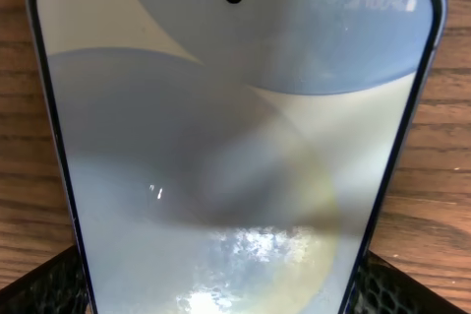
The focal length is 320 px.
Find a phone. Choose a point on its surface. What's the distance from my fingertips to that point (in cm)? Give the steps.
Where the fingertips would meet: at (221, 263), depth ≈ 9.5 cm
Phone: at (233, 81), depth ≈ 6.1 cm
Ahead = object depth - fingertip depth = 6.1 - 9.5 = -3.4 cm
Right of the fingertips ≈ 0.3 cm
Down from the fingertips ≈ -4.7 cm
Total distance = sqrt(ahead^2 + right^2 + down^2) = sqrt((-3.4)^2 + 0.3^2 + (-4.7)^2) = 5.8 cm
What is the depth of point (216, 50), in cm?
5.9
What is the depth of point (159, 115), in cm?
6.5
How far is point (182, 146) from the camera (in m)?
0.068
